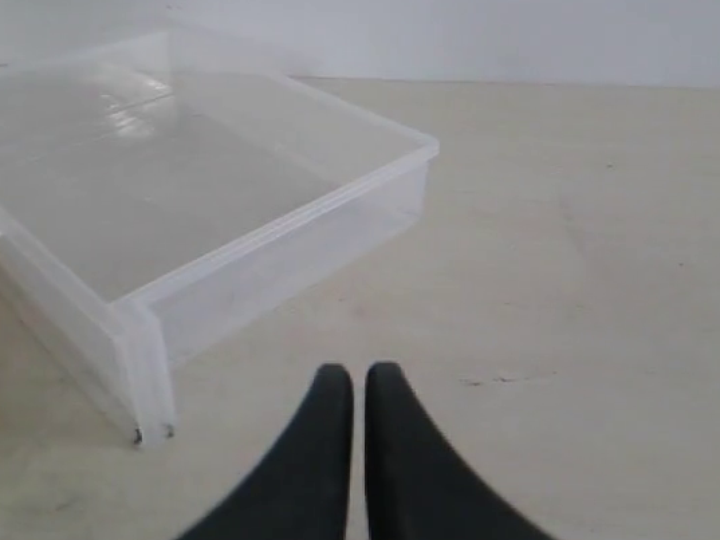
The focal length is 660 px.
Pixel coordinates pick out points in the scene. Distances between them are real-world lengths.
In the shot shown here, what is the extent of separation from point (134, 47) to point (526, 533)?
1.957 feet

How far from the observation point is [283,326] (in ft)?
1.24

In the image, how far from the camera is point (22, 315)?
0.38 m

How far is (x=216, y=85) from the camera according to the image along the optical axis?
1.974ft

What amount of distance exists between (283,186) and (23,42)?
1.221 feet

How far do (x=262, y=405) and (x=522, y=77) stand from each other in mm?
461

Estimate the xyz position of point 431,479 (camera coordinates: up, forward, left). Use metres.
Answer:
(-0.025, 0.082, -0.009)

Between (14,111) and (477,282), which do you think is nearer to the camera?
(477,282)

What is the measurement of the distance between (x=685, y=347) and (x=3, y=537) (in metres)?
0.34

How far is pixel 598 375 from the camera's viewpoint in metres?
0.35

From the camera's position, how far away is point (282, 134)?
54.6 cm

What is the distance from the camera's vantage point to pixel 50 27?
0.66 m

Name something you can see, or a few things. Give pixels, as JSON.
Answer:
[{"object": "clear box", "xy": [288, 224]}]

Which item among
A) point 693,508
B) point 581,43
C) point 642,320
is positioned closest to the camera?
point 693,508

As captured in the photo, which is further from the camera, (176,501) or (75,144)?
(75,144)

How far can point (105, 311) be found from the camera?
29.7 centimetres

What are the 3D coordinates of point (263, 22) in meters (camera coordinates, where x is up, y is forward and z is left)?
(0.242, 0.635, 0.094)

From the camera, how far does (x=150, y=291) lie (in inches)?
12.10
